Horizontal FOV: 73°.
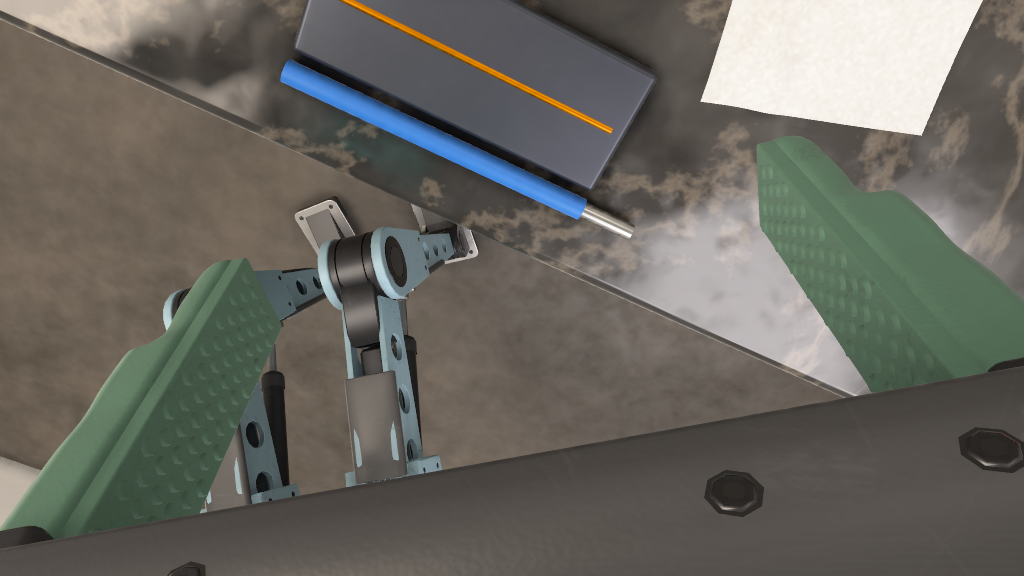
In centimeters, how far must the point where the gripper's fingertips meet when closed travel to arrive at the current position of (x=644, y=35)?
33.4

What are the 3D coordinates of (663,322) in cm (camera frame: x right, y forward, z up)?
(31.2, 142.2, -7.1)

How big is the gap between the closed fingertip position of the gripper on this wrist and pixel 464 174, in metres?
0.349

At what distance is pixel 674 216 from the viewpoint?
19.69 inches

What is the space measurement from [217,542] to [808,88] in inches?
18.39

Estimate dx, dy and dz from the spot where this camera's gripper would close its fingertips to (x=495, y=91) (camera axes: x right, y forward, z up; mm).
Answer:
(-8, 297, 117)

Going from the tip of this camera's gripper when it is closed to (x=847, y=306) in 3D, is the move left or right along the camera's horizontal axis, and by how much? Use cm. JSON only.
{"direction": "right", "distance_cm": 5.4}

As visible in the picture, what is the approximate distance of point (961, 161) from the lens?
468 millimetres

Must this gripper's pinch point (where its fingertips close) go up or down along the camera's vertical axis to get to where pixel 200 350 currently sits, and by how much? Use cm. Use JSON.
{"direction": "down", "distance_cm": 2.2}

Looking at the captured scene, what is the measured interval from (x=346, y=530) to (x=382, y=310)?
2.632 feet

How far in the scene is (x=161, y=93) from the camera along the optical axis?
1.236m

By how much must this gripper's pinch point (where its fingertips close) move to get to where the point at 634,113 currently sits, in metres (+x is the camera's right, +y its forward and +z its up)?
(0.082, 0.300, 0.104)

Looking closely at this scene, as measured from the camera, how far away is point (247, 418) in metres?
0.903

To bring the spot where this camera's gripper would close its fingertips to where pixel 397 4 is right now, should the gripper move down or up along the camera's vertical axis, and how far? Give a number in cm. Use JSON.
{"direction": "up", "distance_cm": 16.4}

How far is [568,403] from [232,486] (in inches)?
32.93

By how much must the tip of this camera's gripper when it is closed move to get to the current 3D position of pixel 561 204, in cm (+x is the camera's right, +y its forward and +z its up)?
(3.7, 33.1, 4.8)

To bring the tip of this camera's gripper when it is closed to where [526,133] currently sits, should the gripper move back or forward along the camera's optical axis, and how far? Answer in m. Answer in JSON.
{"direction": "forward", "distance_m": 0.310}

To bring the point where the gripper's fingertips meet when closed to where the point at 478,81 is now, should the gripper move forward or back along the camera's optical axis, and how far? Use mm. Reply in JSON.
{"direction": "forward", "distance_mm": 295}

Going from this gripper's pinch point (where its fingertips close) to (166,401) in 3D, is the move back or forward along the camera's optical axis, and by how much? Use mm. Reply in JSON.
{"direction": "back", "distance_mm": 37}

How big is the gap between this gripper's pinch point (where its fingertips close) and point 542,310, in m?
1.275
